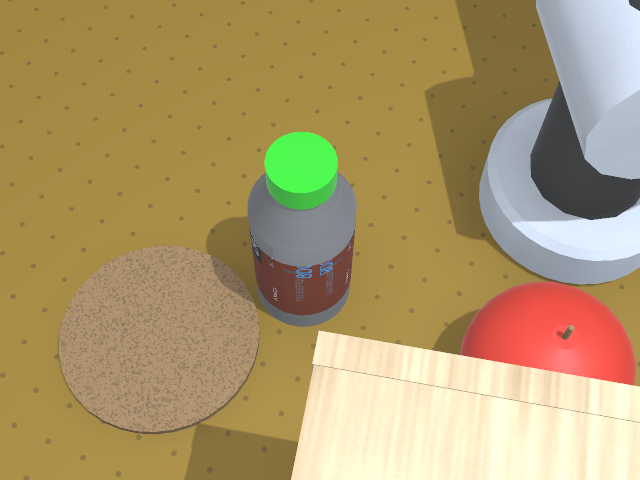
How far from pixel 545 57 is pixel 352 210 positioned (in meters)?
0.22

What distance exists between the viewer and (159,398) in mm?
428

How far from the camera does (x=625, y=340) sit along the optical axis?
0.38 m

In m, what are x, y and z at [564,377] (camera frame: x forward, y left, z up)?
(0.251, -0.070, -0.039)

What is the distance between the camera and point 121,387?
0.43 m

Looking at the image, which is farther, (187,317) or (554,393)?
(187,317)

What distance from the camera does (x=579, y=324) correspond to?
375 millimetres

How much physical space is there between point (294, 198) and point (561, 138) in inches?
5.37

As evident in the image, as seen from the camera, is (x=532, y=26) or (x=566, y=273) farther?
(x=532, y=26)

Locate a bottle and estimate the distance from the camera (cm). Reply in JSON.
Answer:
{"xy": [302, 231], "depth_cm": 37.3}

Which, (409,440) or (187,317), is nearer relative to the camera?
(409,440)

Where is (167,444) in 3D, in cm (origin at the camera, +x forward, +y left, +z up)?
(42.1, 7.3, -9.8)

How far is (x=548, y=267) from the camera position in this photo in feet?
1.48

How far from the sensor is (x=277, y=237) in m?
0.38

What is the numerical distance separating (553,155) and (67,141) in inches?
10.62

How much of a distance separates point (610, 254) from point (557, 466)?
0.22m

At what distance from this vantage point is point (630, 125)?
34.6cm

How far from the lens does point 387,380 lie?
0.25 m
